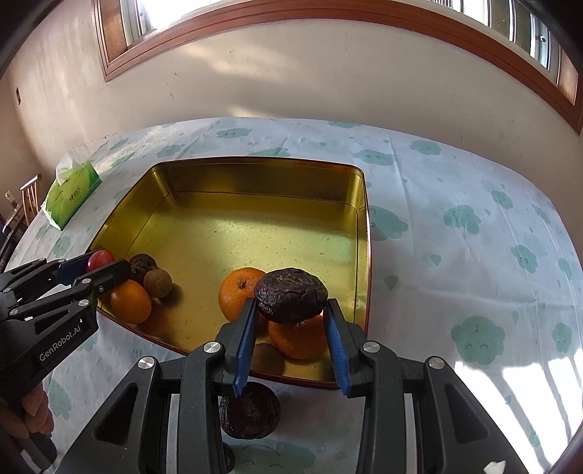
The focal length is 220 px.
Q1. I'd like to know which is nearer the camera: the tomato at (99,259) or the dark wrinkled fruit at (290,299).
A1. The dark wrinkled fruit is nearer the lens.

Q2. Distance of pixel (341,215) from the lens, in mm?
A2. About 218 mm from the camera.

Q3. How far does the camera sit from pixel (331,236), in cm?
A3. It's roughly 20.3 cm from the lens.

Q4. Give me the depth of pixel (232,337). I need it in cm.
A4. That's 8.2 cm.

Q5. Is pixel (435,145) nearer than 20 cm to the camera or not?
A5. no

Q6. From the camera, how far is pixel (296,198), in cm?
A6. Looks like 23.5 cm.

